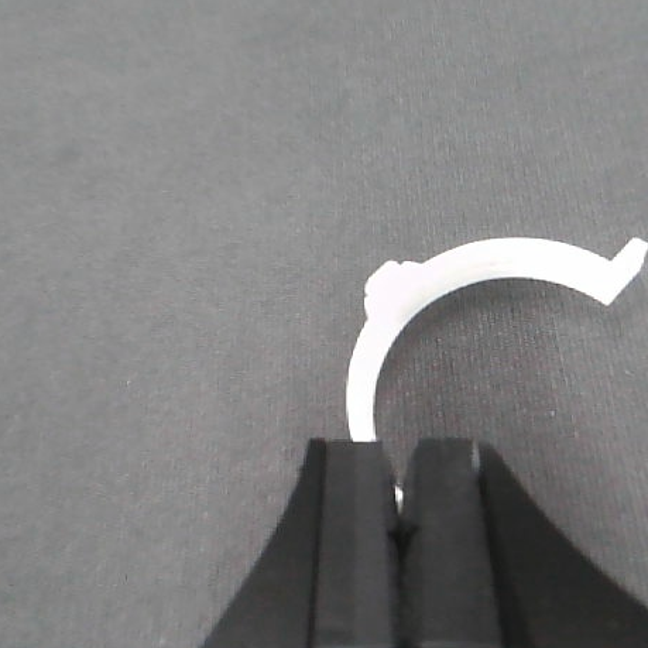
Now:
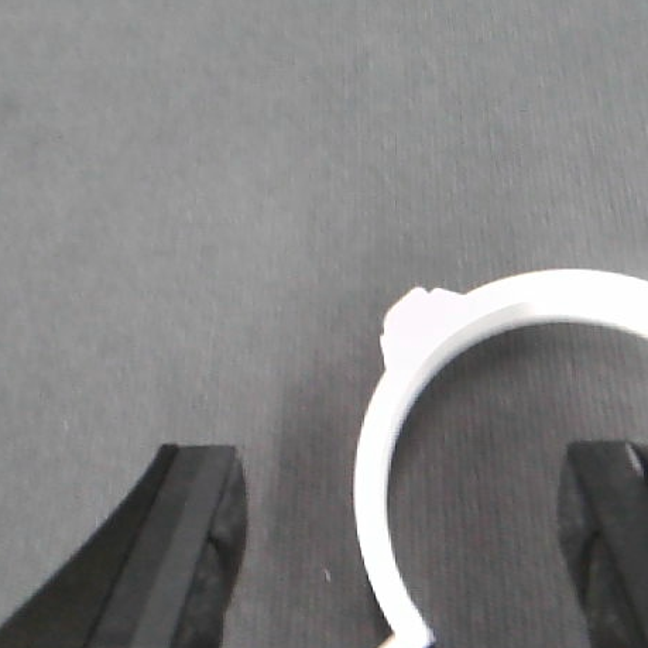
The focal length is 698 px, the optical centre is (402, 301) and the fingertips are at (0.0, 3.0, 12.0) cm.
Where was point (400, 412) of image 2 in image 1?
[380, 354]
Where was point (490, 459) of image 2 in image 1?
[451, 383]
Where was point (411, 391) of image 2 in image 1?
[388, 338]
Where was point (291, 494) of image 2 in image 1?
[302, 419]
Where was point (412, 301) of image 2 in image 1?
[385, 271]
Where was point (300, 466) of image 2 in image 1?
[308, 399]
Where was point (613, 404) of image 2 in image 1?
[542, 336]
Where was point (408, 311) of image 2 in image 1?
[383, 278]
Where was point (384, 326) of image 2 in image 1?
[365, 292]
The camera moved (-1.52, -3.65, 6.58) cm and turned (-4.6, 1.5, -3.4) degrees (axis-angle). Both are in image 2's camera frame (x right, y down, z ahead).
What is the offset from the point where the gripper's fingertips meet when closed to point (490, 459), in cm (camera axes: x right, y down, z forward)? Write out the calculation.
Same point in image 1: (451, 383)
Lens distortion: small
Corrected for the turn = (451, 383) rotated by (4.6, -1.5, 3.4) degrees = (429, 329)
Disparity in y = 329 - 459 = -130 px
Pixels from centre = 329 - 301 = 28 px
Depth = (focal length * move down - pixels from centre * move ahead) / disparity = (698 * (-3.65) - 28 * 6.58) / (-130) = (-2547.7 - 184.24) / (-130) = -2731.94 / (-130) = 21.0 cm
Right of the camera = (x - centre x) * depth / focal length = (490 - 402) * 21.0 / 698 = 2.6 cm
Down from the camera = (y - centre y) * depth / focal length = (459 - 301) * 21.0 / 698 = 4.8 cm
From the fingertips = (right, down, depth) - fingertips = (2.6, 4.8, 21.0) - (0.0, 3.0, 12.0) = (2.6, 1.8, 9.0) cm
Between the fingers? no
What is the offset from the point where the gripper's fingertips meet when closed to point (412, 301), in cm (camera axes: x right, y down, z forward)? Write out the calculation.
Same point in image 1: (385, 271)
Lens distortion: small
Corrected for the turn = (385, 271) rotated by (4.6, -1.5, 3.4) degrees = (370, 213)
Disparity in y = 213 - 301 = -88 px
Pixels from centre = 213 - 301 = -88 px
Depth = (focal length * move down - pixels from centre * move ahead) / disparity = (698 * (-3.65) - (-88) * 6.58) / (-88) = (-2547.7 - (-579.04)) / (-88) = -1968.66 / (-88) = 22.4 cm
Right of the camera = (x - centre x) * depth / focal length = (412 - 402) * 22.4 / 698 = 0.3 cm
Down from the camera = (y - centre y) * depth / focal length = (301 - 301) * 22.4 / 698 = 0.0 cm
From the fingertips = (right, down, depth) - fingertips = (0.3, 0.0, 22.4) - (0.0, 3.0, 12.0) = (0.3, -3.0, 10.4) cm
Between the fingers? no
